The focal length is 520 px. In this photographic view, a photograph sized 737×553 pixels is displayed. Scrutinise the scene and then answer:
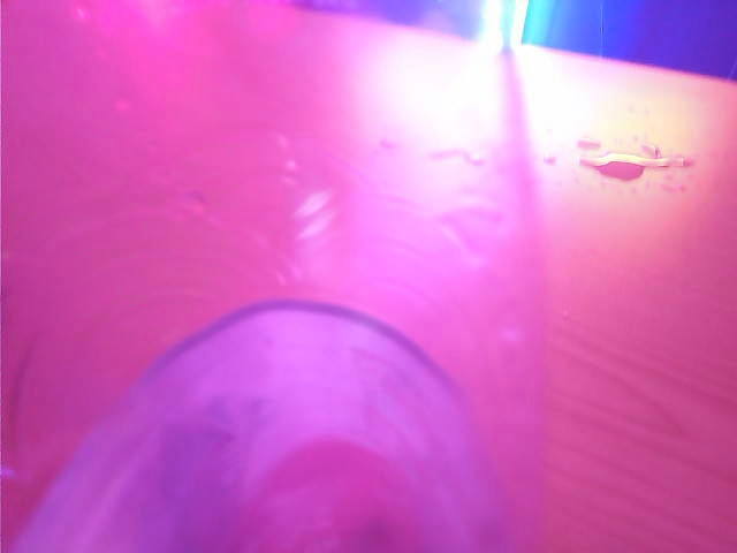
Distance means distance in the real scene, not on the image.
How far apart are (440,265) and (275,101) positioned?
0.771ft

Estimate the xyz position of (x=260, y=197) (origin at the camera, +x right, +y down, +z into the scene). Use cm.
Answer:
(-7.2, -4.9, 33.0)

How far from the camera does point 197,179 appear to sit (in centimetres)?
34.7

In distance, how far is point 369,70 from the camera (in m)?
0.466

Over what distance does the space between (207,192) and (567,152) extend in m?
0.243

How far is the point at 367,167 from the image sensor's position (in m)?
0.352

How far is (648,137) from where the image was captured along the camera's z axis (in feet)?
1.236

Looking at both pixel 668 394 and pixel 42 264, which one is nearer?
pixel 668 394

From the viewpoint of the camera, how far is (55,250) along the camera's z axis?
295 mm

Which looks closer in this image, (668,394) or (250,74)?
(668,394)

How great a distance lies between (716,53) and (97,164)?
1.581 m

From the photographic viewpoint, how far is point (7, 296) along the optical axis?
26.9 centimetres

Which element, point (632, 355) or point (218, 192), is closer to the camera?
point (632, 355)

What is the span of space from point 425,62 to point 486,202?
8.64 inches

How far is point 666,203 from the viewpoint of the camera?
1.040 ft

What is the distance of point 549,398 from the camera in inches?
8.53

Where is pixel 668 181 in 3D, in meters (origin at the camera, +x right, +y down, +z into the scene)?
(0.186, -0.059, 0.334)
